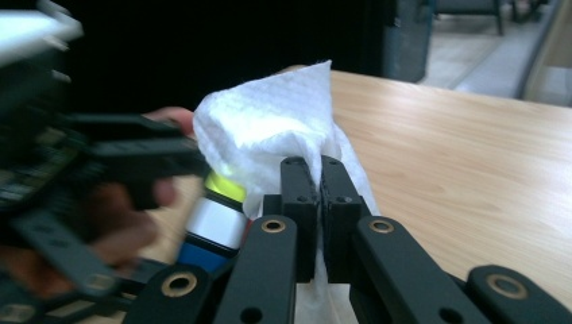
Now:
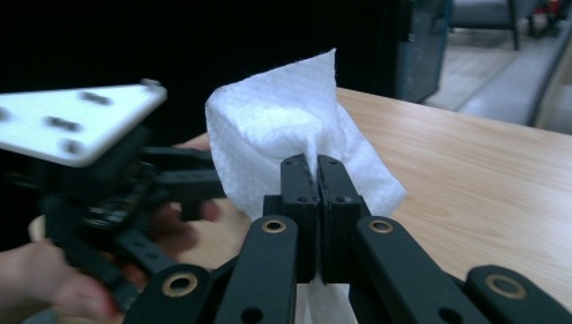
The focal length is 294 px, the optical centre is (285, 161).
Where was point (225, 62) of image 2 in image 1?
[208, 51]
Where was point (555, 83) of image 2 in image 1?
[539, 64]
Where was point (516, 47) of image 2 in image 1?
[500, 33]
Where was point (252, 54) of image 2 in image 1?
[236, 42]
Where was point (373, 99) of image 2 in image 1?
[360, 79]
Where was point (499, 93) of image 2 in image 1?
[485, 78]
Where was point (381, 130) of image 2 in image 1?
[369, 109]
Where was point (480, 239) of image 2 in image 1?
[477, 214]
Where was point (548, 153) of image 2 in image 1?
[541, 125]
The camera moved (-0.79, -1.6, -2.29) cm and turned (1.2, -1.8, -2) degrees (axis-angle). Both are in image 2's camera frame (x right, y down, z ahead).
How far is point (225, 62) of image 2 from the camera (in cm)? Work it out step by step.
Match in image 1: (208, 51)
Lens distortion: small
With the camera's turn undone = (208, 51) rotated by (-1.2, 1.8, 2) degrees = (222, 56)
Disparity in y = 56 − 62 = -6 px, too small to triangulate
Depth ≈ 106.8 cm
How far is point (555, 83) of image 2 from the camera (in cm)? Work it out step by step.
Match in image 1: (539, 64)
Lens distortion: small
With the camera's turn undone = (539, 64) rotated by (-1.2, 1.8, 2) degrees = (557, 77)
Disparity in y = 77 − 83 = -6 px, too small to triangulate
Depth ≈ 127.1 cm
